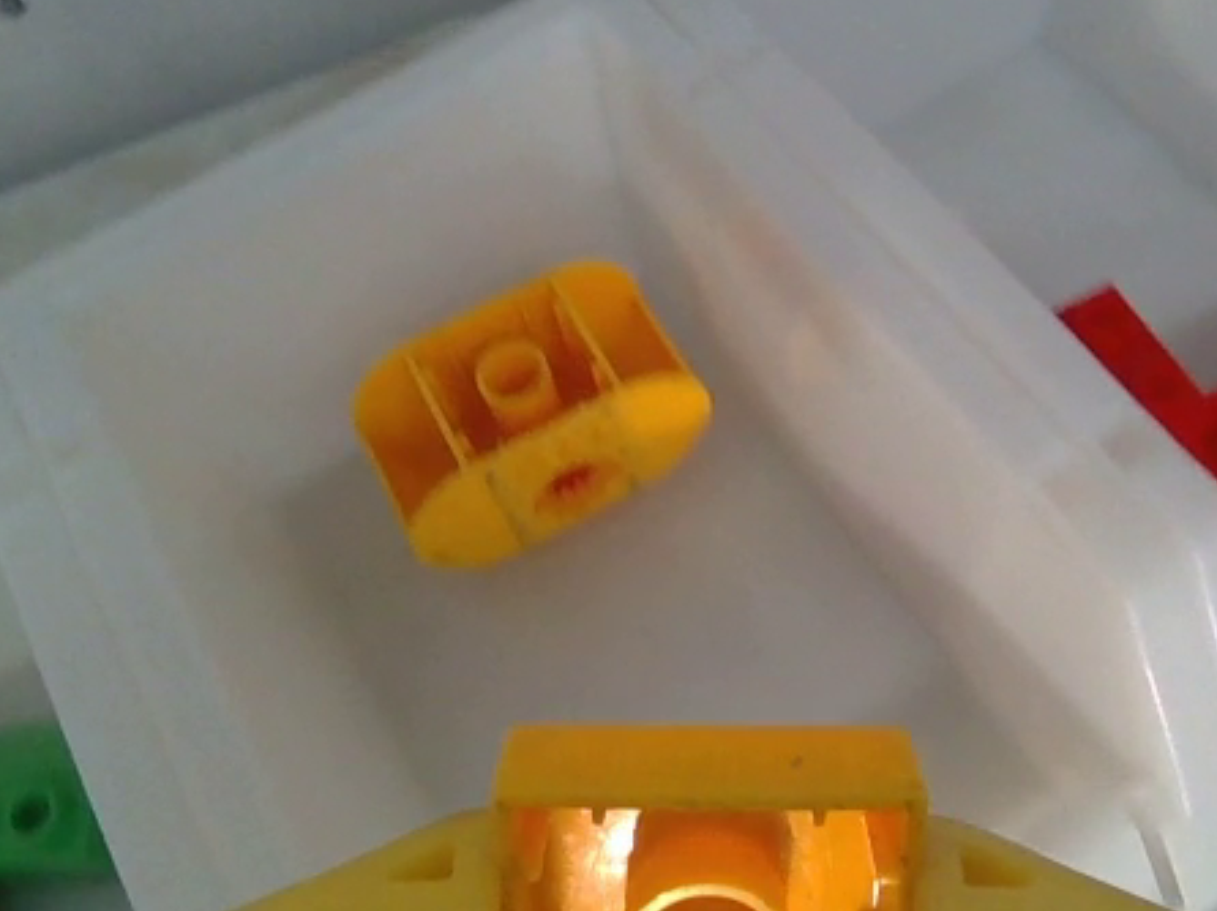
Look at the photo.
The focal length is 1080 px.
Operator: Which of the green lego at (9, 814) or the yellow-orange lego at (511, 424) could be slid left, as the camera sees it, without getting any closer to the other?
Options: the yellow-orange lego | the green lego
Robot: the green lego
Operator: Listing the green lego at (9, 814) and the yellow-orange lego at (511, 424) by position from left to right, someone accidentally reversed the order. Which ended up first, the green lego at (9, 814) or the yellow-orange lego at (511, 424)?
Options: the yellow-orange lego | the green lego
Robot: the yellow-orange lego
